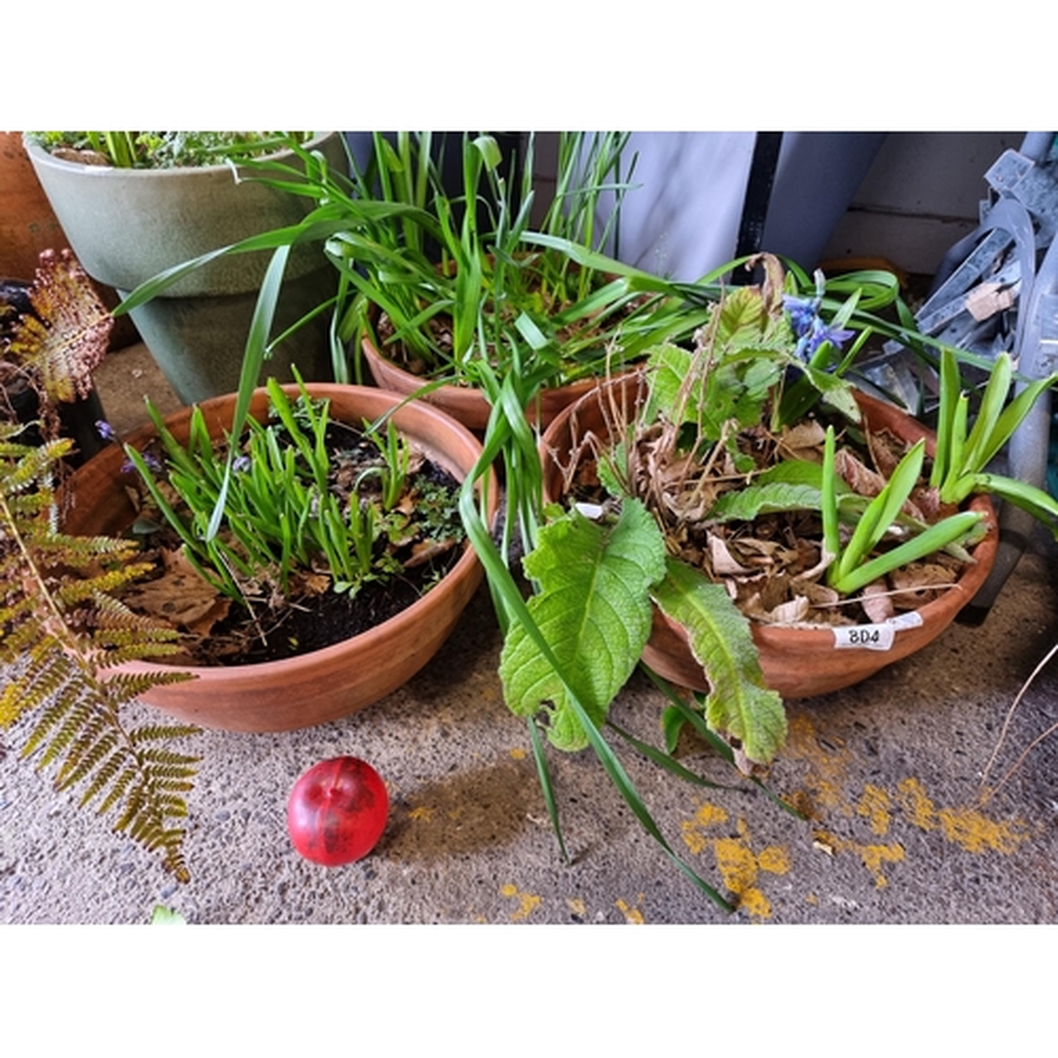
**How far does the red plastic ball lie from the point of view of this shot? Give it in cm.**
70.5 cm

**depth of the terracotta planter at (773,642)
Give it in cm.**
69.3 cm

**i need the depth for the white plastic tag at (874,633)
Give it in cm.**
68.4 cm

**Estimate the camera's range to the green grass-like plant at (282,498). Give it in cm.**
80.0 cm

